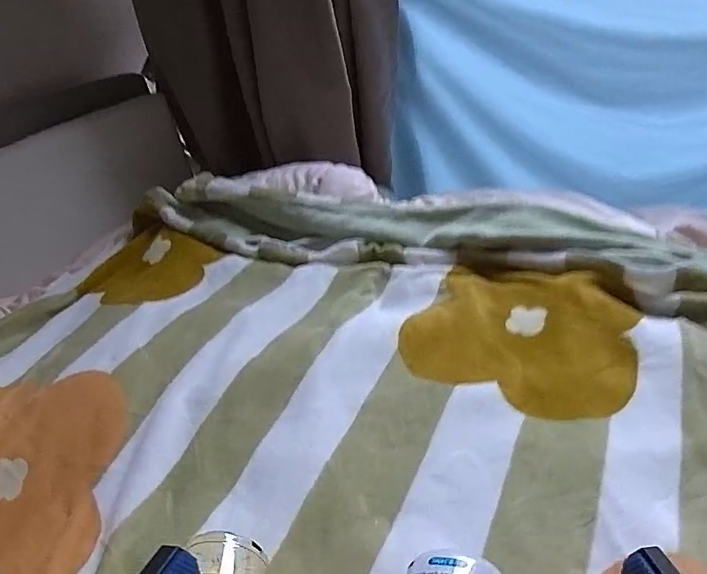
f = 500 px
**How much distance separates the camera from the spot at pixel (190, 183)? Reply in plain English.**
It's 0.775 m away.

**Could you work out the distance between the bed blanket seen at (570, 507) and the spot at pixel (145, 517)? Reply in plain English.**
It comes to 0.330 m.

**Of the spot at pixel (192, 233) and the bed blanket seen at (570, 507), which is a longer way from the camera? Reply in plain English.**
The spot at pixel (192, 233) is the more distant one.

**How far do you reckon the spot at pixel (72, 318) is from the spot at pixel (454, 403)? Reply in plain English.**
About 0.510 m apart.

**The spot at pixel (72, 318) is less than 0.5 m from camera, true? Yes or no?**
No

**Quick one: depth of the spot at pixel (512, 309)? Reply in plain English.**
About 0.503 m.

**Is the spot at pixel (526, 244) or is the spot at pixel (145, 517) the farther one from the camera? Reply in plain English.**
The spot at pixel (526, 244) lies farther out.

